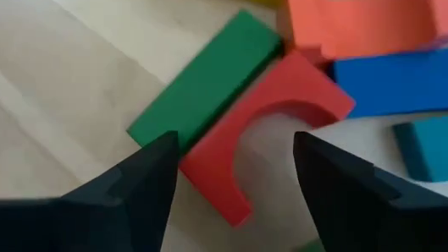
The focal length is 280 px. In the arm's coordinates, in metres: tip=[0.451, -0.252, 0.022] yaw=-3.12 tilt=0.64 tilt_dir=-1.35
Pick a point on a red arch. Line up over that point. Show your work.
Red arch: at (227, 128)
Spot straight below the gripper: (240, 149)
Error right in the picture: about -0.004 m
Error up in the picture: about 0.006 m
Picture right, in the arm's axes = (cos(yaw), sin(yaw)) = (cos(-3.12), sin(-3.12)) = (-1.000, -0.022)
Picture up, in the arm's axes = (-sin(yaw), cos(yaw)) = (0.022, -1.000)
Move = error right * picture right + error up * picture up = -0.004 * (-1.000, -0.022) + 0.006 * (0.022, -1.000) = (0.004, -0.006) m
Target = tip + move = (0.451, -0.252) + (0.004, -0.006) = (0.455, -0.258) m
Distance to move = sqrt(0.004^2 + (-0.006)^2) = 0.007 m
Lined up before moving (within 0.02 m)? 0.007 < 0.02, so yes
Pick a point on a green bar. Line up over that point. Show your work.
Green bar: at (207, 91)
Spot straight below the gripper: (240, 149)
Error right in the picture: about -0.012 m
Error up in the picture: about 0.024 m
Picture right, in the arm's axes = (cos(yaw), sin(yaw)) = (cos(-3.12), sin(-3.12)) = (-1.000, -0.022)
Picture up, in the arm's axes = (-sin(yaw), cos(yaw)) = (0.022, -1.000)
Move = error right * picture right + error up * picture up = -0.012 * (-1.000, -0.022) + 0.024 * (0.022, -1.000) = (0.013, -0.024) m
Target = tip + move = (0.451, -0.252) + (0.013, -0.024) = (0.464, -0.276) m
Distance to move = sqrt(0.013^2 + (-0.024)^2) = 0.027 m
Lined up before moving (within 0.02 m)? 0.027 >= 0.02, so no
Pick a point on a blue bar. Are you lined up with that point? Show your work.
Blue bar: at (406, 78)
Spot straight below the gripper: (240, 149)
Error right in the picture: about 0.069 m
Error up in the picture: about 0.028 m
Picture right, in the arm's axes = (cos(yaw), sin(yaw)) = (cos(-3.12), sin(-3.12)) = (-1.000, -0.022)
Picture up, in the arm's axes = (-sin(yaw), cos(yaw)) = (0.022, -1.000)
Move = error right * picture right + error up * picture up = 0.069 * (-1.000, -0.022) + 0.028 * (0.022, -1.000) = (-0.068, -0.030) m
Target = tip + move = (0.451, -0.252) + (-0.068, -0.030) = (0.383, -0.282) m
Distance to move = sqrt((-0.068)^2 + (-0.030)^2) = 0.074 m
Lined up (within 0.02 m)? 0.074 >= 0.02, so no
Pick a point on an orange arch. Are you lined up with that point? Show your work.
Orange arch: at (373, 10)
Spot straight below the gripper: (240, 149)
Error right in the picture: about 0.058 m
Error up in the picture: about 0.058 m
Picture right, in the arm's axes = (cos(yaw), sin(yaw)) = (cos(-3.12), sin(-3.12)) = (-1.000, -0.022)
Picture up, in the arm's axes = (-sin(yaw), cos(yaw)) = (0.022, -1.000)
Move = error right * picture right + error up * picture up = 0.058 * (-1.000, -0.022) + 0.058 * (0.022, -1.000) = (-0.057, -0.059) m
Target = tip + move = (0.451, -0.252) + (-0.057, -0.059) = (0.394, -0.311) m
Distance to move = sqrt((-0.057)^2 + (-0.059)^2) = 0.082 m
Lined up (within 0.02 m)? 0.082 >= 0.02, so no
